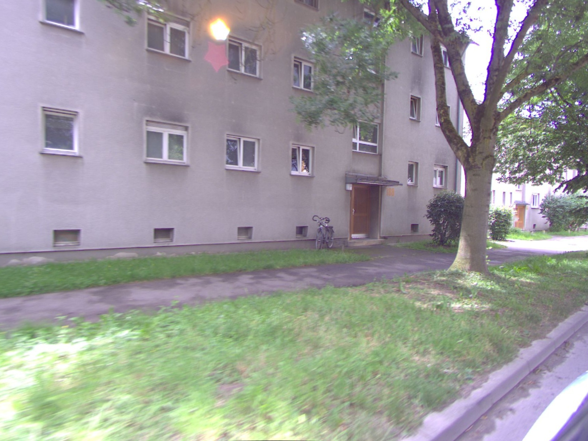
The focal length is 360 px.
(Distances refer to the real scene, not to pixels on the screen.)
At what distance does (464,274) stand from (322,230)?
19.1 ft

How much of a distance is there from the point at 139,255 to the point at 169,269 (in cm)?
198

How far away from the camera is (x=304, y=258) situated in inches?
380

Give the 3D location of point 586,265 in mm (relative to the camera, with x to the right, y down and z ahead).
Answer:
(7411, 1083, 9671)

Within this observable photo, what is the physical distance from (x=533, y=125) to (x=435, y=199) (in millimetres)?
4634

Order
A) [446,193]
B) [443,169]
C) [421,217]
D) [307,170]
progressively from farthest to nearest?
1. [443,169]
2. [421,217]
3. [446,193]
4. [307,170]

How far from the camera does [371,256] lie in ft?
36.0

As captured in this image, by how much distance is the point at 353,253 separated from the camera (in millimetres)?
11102

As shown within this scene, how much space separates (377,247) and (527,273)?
5521mm

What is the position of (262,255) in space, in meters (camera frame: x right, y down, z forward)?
(-0.84, 0.89, 9.58)

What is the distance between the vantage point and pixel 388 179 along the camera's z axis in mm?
14241

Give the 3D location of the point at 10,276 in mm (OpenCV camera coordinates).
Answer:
(-5041, 957, 6238)

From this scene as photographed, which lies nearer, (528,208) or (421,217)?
(421,217)

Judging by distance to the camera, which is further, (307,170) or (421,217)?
(421,217)

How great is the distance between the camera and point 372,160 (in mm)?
14646

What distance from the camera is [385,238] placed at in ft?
49.0

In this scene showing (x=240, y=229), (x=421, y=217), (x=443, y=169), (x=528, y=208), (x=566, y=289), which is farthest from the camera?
(x=528, y=208)

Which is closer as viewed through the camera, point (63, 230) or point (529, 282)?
point (529, 282)

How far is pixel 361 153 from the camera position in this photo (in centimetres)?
1427

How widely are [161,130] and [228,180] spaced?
2301 mm

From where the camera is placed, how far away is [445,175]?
1796 cm

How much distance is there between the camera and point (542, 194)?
3345cm

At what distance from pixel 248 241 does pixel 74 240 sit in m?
4.72
